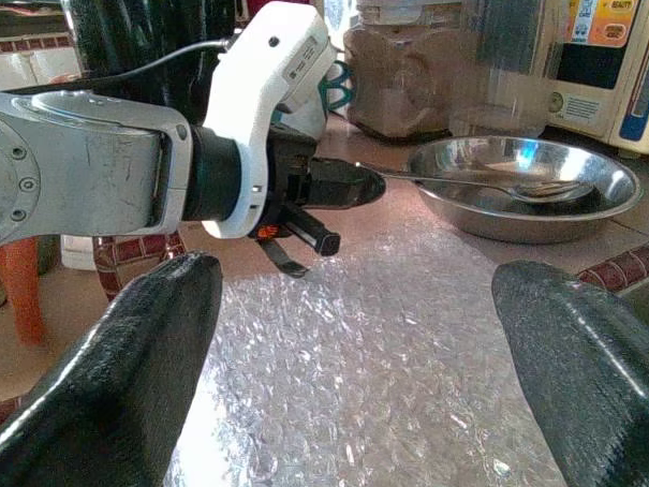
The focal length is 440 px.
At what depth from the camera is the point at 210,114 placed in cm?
21.7

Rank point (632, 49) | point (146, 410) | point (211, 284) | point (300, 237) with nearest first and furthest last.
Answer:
point (146, 410), point (211, 284), point (300, 237), point (632, 49)

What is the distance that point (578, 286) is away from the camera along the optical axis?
3.03 inches

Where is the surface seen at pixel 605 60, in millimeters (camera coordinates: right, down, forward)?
(239, -156, 368)

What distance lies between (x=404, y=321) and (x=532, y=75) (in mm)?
309

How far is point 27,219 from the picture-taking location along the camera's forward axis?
152mm

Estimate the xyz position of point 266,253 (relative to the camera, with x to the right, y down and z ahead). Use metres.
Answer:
(-0.039, 0.007, 0.290)

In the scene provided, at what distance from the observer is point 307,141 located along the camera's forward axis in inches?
8.85

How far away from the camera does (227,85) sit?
8.18 inches

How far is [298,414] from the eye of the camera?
169mm

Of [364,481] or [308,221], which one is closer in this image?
[364,481]

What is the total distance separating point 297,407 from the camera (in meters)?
0.172

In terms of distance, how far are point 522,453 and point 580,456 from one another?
8.9 cm

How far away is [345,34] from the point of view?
0.471 meters

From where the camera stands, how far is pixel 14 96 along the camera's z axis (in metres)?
0.152

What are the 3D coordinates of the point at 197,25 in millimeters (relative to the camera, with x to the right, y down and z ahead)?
(-109, -188, 370)

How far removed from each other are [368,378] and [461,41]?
36.1 cm

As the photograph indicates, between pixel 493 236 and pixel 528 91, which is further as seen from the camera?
pixel 528 91

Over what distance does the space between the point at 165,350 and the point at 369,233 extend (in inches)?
9.78

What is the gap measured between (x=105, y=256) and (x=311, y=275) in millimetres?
161

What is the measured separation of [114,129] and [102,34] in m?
0.286

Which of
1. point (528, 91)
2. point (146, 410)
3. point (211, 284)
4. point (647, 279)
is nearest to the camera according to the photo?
point (146, 410)

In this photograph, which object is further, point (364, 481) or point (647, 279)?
point (647, 279)
